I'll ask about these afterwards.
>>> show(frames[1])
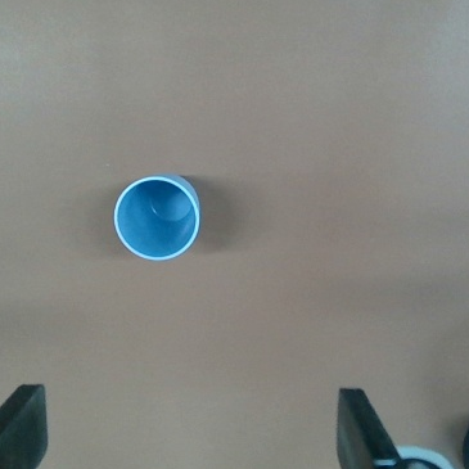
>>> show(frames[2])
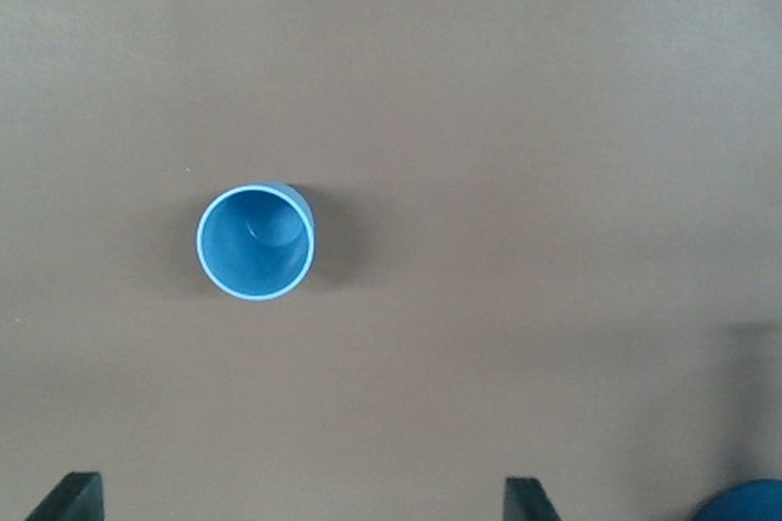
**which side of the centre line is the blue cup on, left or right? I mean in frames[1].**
left

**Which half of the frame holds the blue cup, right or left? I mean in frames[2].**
left

